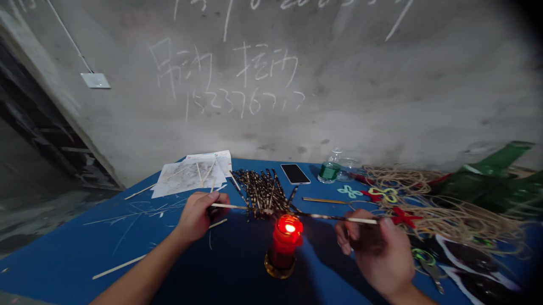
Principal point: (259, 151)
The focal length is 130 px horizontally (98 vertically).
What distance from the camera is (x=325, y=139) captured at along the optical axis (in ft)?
2.035

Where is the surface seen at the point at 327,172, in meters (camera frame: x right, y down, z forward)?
(0.243, 0.098, 0.477)

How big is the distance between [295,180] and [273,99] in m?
0.446

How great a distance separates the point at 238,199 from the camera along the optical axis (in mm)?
417

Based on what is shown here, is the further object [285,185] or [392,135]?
[392,135]

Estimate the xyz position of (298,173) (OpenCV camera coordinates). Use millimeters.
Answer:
(159, 119, 555)

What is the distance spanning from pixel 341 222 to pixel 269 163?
0.486 metres

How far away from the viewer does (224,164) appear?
2.092ft

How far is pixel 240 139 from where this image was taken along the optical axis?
0.687 m

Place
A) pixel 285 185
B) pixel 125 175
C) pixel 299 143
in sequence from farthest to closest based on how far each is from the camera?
pixel 125 175
pixel 299 143
pixel 285 185

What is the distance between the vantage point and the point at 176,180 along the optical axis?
1.630ft

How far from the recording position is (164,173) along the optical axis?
546mm

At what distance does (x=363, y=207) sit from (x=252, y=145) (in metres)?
0.532

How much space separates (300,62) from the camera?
47.5 centimetres

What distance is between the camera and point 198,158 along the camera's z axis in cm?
69.3

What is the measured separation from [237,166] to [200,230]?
0.432 metres

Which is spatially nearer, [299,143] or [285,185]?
[285,185]

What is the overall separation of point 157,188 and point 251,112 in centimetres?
52.5

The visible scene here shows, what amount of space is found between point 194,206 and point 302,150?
58.4 cm

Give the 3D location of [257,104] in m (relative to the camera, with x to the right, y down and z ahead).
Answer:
(-0.012, -0.273, 0.574)

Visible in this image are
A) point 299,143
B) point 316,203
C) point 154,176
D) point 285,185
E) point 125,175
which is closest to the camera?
point 316,203

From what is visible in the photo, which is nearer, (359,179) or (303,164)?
(359,179)

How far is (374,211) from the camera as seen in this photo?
14.92 inches
